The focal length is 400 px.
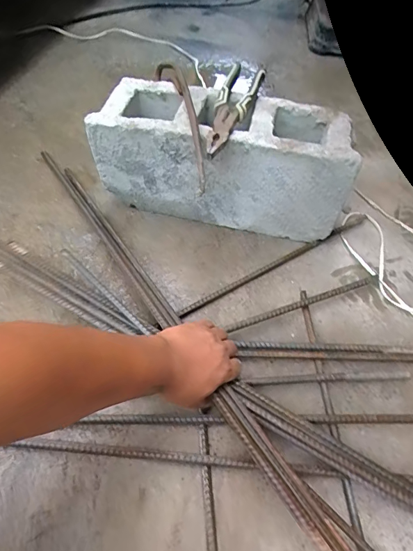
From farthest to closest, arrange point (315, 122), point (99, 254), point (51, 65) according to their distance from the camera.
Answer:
point (51, 65), point (99, 254), point (315, 122)

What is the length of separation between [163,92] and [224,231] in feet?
0.80

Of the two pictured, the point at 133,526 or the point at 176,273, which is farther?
the point at 176,273

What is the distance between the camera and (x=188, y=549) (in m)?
0.44

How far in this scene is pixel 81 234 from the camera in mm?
690

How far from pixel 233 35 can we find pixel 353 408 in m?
1.05

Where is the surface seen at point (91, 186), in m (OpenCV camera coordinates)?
(-0.224, -0.174, 0.780)

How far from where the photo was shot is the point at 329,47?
42.54 inches

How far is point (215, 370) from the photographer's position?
0.47m

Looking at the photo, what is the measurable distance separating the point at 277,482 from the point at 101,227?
468 millimetres

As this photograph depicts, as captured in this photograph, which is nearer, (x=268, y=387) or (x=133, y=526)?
(x=133, y=526)

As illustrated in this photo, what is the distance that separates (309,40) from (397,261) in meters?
0.76

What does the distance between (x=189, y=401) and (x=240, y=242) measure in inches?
12.68

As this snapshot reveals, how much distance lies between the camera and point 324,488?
0.49m

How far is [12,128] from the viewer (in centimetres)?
83.9

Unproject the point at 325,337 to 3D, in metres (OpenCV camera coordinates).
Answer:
(0.178, 0.092, 0.602)

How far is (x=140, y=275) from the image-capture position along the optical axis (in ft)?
2.01

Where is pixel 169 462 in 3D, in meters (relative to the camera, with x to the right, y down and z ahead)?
(-0.045, 0.228, 0.489)

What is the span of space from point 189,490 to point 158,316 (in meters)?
0.23

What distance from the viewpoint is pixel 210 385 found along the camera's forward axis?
1.516 feet

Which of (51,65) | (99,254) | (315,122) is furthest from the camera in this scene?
(51,65)

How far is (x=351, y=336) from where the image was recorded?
0.61 m

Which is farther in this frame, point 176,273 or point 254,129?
point 176,273
